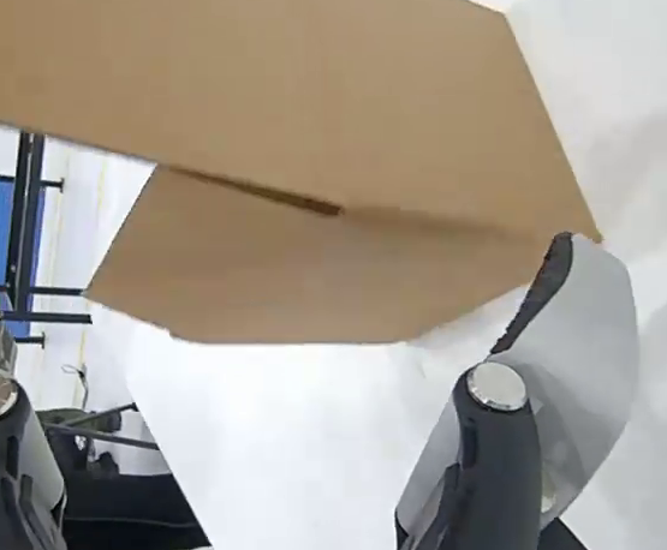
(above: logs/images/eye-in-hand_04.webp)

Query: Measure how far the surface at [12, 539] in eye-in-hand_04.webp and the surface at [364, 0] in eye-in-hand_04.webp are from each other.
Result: 5.3 inches
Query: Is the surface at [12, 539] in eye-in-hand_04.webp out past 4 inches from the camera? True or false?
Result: false
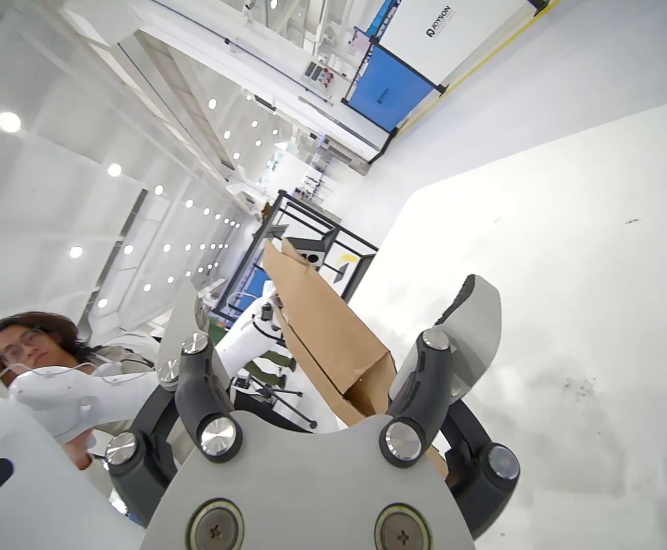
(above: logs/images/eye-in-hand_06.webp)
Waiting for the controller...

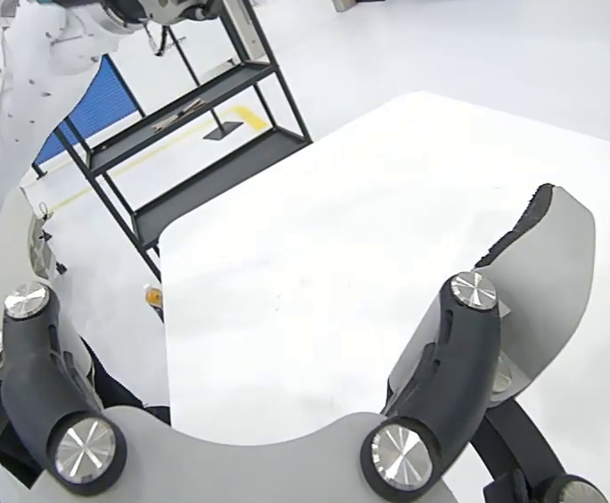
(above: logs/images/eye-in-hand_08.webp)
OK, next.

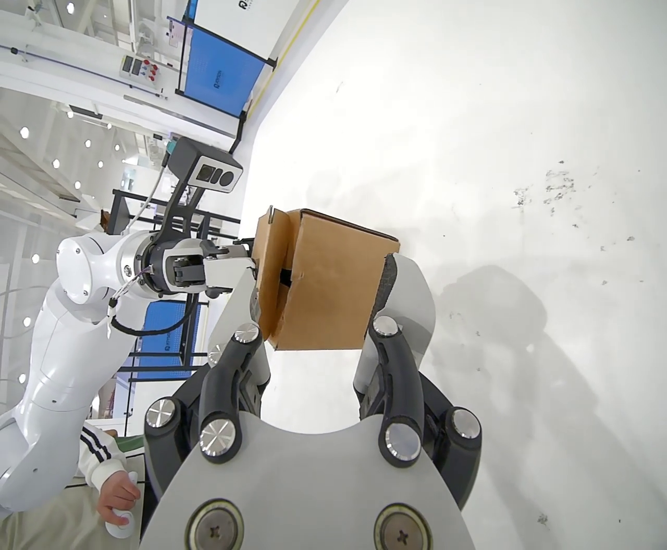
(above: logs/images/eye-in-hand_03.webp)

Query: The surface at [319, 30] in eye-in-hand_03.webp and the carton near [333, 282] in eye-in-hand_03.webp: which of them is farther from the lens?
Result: the surface at [319, 30] in eye-in-hand_03.webp
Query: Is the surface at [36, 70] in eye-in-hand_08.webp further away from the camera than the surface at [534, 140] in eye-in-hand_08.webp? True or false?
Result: false
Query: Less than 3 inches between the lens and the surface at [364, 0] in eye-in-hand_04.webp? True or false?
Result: false
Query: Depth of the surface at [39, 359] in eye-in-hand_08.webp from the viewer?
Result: 3.1 inches
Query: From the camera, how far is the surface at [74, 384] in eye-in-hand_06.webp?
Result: 17.0 inches
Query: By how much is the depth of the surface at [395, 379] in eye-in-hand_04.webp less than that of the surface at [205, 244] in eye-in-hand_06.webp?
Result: 214.6 inches
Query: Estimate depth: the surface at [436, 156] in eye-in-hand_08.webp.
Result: 25.1 inches
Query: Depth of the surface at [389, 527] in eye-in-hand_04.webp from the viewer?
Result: 8.3 inches
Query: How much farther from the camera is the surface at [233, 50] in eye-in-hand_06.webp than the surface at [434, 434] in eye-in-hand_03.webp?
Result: 114.3 inches
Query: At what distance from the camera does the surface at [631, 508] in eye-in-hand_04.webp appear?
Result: 5.6 inches
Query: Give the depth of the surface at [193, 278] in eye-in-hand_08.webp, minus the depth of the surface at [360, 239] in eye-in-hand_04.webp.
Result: 20.3 inches
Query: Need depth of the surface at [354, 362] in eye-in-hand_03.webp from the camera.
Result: 8.0 inches
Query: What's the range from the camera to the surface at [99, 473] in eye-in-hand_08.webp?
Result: 2.3 inches
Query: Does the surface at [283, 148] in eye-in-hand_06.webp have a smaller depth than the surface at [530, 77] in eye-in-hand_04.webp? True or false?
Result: false
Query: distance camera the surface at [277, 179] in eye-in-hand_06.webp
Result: 207.9 inches
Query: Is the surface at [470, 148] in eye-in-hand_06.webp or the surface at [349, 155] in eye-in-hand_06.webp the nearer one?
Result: the surface at [470, 148] in eye-in-hand_06.webp
